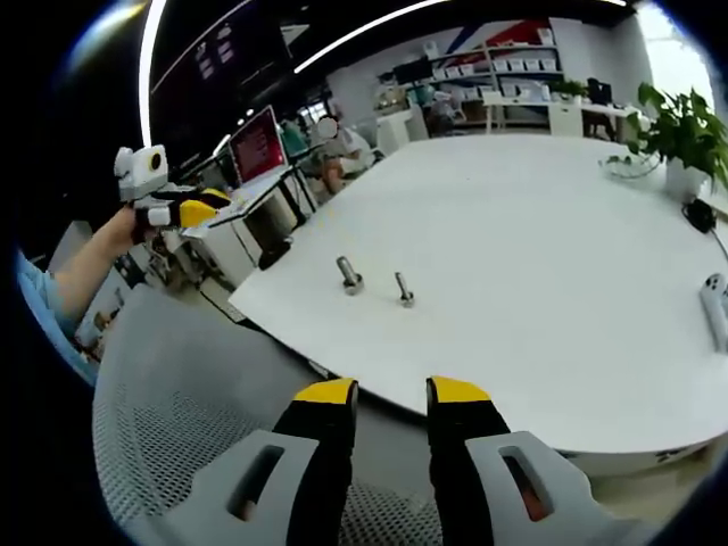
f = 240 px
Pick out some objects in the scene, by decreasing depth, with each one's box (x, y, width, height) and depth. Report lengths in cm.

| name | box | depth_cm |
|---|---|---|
| white storage bin | [502, 83, 16, 15] | 307.5 |
| computer monitor | [394, 58, 39, 26] | 269.9 |
| computer monitor | [229, 106, 59, 78] | 73.2 |
| metal bolt | [337, 256, 26, 40] | 41.9 |
| metal bolt | [395, 272, 19, 36] | 35.6 |

